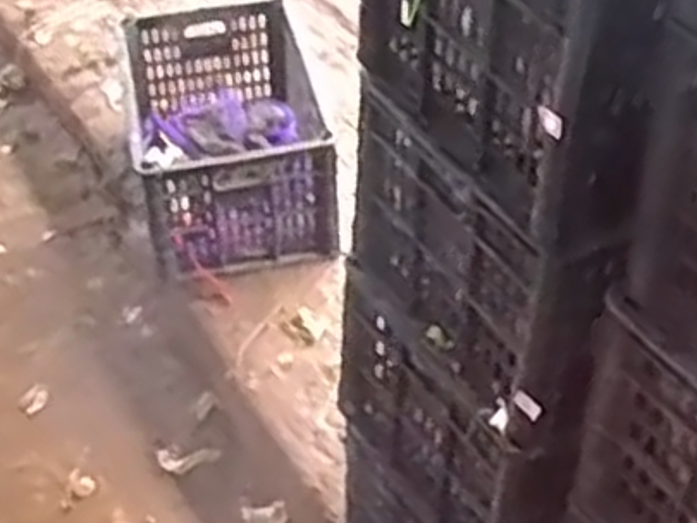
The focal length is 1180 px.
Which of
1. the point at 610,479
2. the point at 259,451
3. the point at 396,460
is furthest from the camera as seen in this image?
the point at 259,451

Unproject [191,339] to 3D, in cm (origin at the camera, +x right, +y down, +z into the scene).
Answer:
(-24.3, 12.1, 182.7)

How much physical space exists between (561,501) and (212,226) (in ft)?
2.938

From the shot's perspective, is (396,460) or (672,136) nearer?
(672,136)

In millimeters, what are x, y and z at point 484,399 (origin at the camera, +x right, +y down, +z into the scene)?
(124, 126, 1094)

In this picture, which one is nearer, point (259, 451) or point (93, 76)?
point (259, 451)

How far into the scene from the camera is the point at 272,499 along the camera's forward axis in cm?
161.3

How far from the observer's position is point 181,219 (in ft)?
5.778

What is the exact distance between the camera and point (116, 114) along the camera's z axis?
6.790 feet

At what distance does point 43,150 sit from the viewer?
2.169 m

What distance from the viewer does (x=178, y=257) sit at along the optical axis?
179.6 centimetres

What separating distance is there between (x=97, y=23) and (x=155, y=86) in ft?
1.570

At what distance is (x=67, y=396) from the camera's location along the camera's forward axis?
1773 mm

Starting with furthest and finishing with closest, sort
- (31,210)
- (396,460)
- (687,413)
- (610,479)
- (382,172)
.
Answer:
(31,210), (396,460), (382,172), (610,479), (687,413)

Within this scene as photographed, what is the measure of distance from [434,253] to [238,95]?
1.042 m

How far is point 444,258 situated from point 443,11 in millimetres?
253

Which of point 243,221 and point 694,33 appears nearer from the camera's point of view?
point 694,33

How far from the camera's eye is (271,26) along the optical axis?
201.6cm

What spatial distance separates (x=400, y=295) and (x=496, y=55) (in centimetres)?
33.8

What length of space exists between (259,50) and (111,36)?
0.478 m

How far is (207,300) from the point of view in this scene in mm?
1862

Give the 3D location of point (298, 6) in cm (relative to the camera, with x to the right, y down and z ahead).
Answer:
(-9.9, -50.9, 232.6)

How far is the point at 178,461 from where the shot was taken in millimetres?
1692
